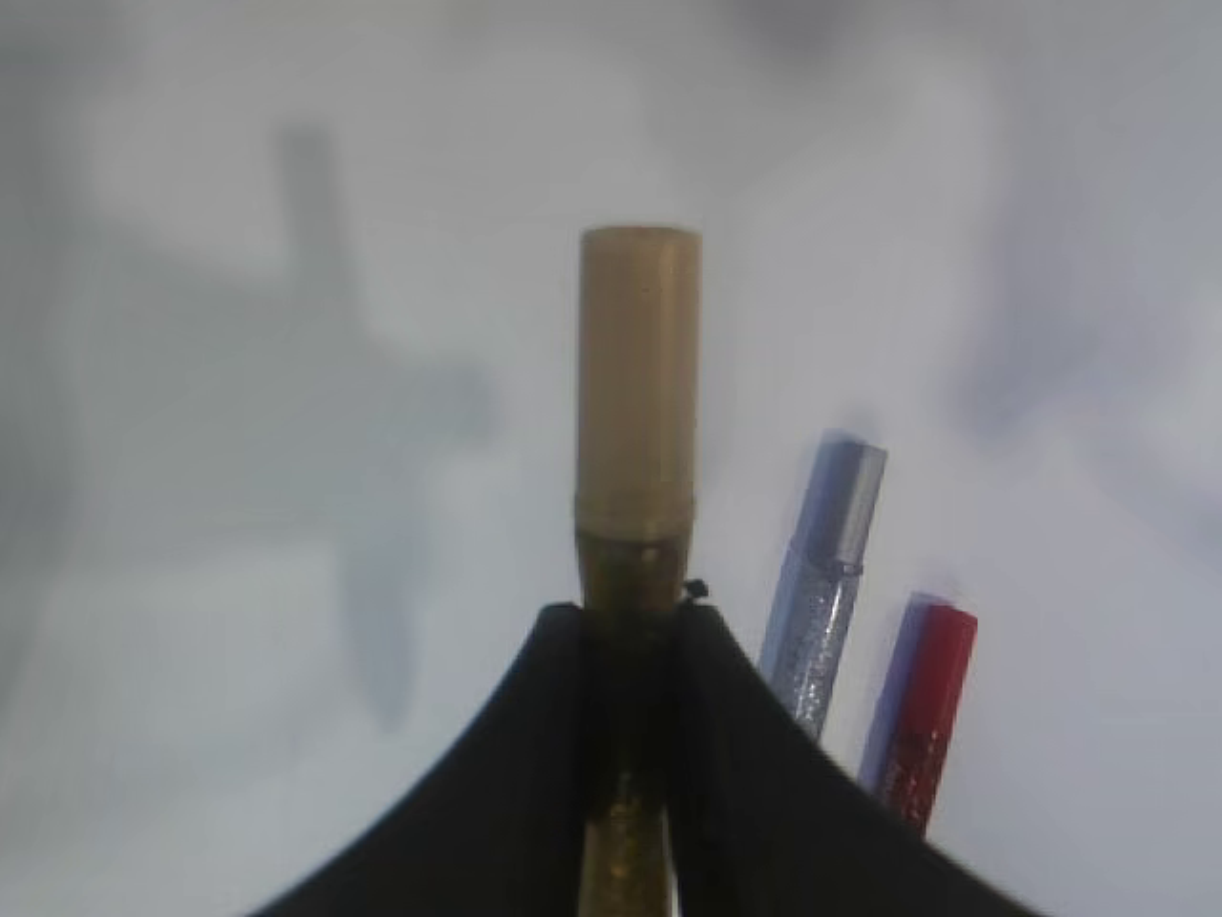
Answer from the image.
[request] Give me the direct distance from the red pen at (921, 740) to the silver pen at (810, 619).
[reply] 1.6 inches.
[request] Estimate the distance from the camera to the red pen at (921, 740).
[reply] 9.5 inches.
